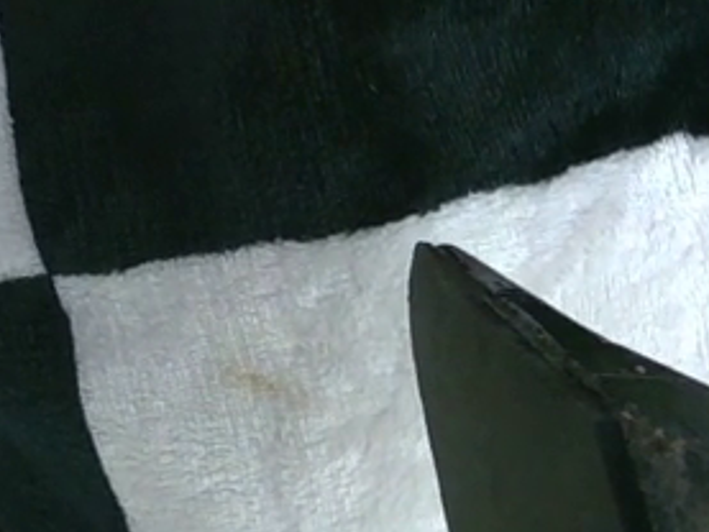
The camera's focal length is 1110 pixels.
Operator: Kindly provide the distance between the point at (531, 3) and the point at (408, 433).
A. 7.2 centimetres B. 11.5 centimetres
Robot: A
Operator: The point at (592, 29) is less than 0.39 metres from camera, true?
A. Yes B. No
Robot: A
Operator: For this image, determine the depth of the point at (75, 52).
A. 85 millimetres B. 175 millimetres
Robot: B
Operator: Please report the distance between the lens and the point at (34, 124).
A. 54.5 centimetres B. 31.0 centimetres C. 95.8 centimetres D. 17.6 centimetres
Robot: D
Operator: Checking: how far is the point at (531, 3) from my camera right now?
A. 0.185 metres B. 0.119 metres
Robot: A
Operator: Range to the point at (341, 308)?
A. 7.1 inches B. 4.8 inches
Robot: A
